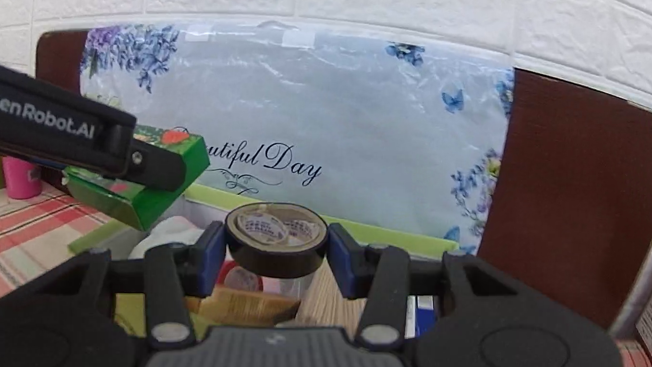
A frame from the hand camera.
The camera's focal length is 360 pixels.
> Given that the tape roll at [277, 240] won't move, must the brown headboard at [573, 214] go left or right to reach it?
left
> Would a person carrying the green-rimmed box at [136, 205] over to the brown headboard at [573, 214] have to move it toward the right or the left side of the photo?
right
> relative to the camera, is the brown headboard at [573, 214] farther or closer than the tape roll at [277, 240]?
farther
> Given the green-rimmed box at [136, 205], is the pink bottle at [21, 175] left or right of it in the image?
left
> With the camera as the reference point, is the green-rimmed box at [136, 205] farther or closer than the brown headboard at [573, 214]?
closer
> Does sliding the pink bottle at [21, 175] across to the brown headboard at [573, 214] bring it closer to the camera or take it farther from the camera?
closer
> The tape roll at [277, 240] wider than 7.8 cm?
no
